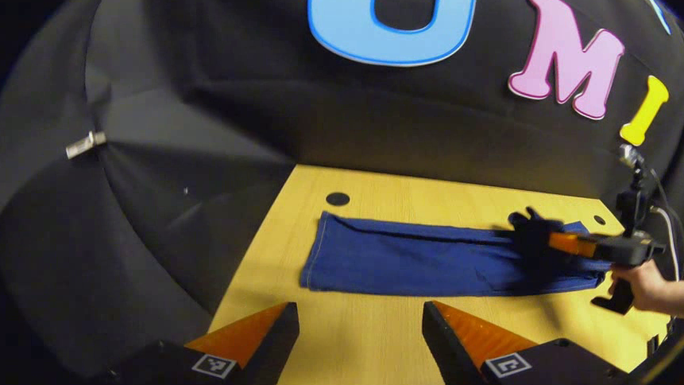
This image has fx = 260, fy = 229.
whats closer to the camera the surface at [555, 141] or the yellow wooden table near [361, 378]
the yellow wooden table near [361, 378]
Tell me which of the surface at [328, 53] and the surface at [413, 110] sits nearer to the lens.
the surface at [328, 53]
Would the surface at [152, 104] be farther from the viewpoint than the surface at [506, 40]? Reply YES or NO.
YES
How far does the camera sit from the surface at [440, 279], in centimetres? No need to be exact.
~42 centimeters
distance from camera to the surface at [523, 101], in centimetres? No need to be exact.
~41 centimeters
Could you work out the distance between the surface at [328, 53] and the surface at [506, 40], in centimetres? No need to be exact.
~34 centimeters
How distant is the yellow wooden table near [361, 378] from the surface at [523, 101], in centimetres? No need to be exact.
~66 centimeters
